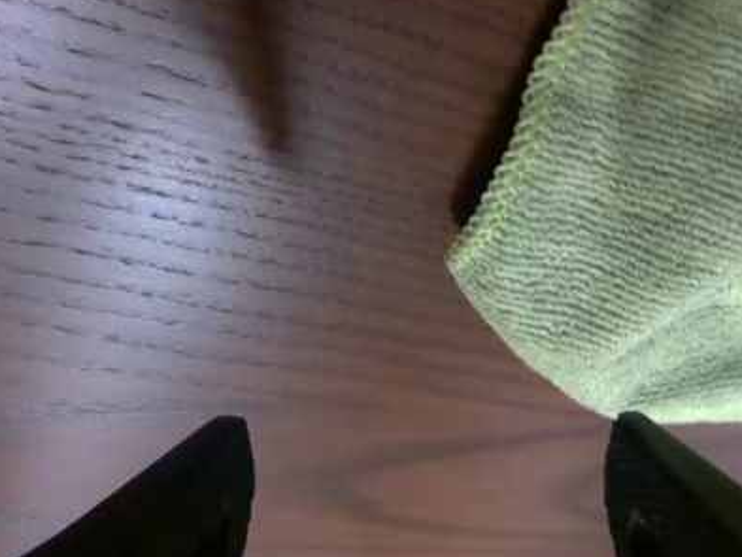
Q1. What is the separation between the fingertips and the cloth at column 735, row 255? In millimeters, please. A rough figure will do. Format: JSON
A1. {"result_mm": 94}

